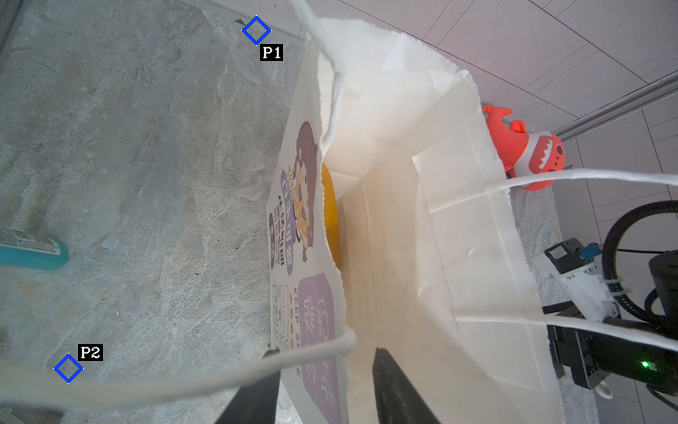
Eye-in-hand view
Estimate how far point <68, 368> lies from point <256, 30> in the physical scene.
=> 51.9 centimeters
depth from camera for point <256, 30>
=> 42.4 centimeters
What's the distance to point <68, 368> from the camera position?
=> 24.8 centimeters
